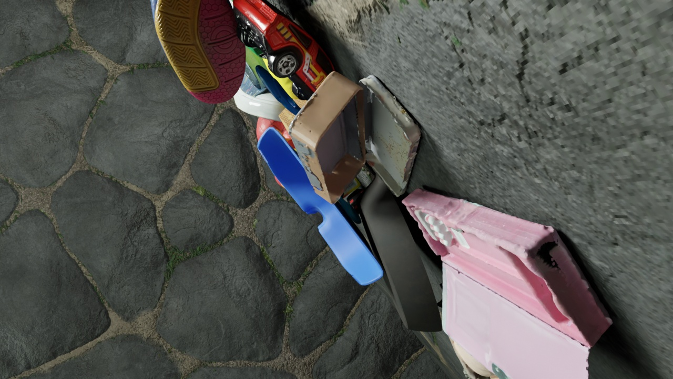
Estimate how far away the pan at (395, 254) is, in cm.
74.4
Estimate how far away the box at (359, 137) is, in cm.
51.0
